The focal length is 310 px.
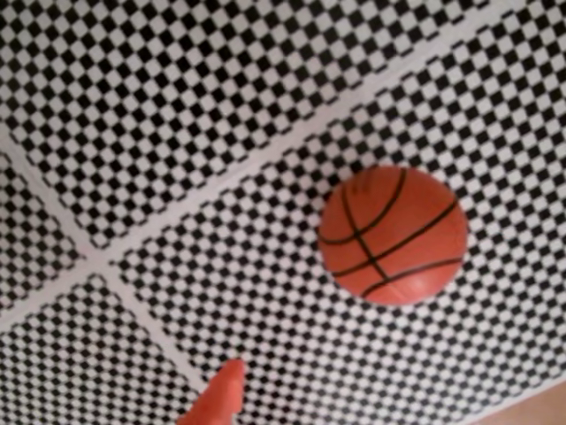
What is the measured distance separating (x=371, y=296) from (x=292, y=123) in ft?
0.31

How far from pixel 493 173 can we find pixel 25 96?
254 mm

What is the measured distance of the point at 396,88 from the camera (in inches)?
6.11

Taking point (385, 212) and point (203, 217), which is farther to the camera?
point (203, 217)

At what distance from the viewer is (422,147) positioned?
16.4 centimetres

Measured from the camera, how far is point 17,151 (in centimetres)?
16.7

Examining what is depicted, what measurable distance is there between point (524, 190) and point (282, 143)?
0.14 m

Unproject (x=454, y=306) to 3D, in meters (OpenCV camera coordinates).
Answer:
(0.107, 0.055, 0.191)

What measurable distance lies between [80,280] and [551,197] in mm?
281

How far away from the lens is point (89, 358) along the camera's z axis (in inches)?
8.39

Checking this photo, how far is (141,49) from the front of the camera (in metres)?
0.16

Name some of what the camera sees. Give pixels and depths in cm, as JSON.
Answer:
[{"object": "basketball", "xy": [394, 234], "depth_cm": 11.7}]

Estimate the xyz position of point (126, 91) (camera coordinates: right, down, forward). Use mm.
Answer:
(-82, -66, 162)

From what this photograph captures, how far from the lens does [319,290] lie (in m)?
0.19

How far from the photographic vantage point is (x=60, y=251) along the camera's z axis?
187 mm

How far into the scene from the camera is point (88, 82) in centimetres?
16.0
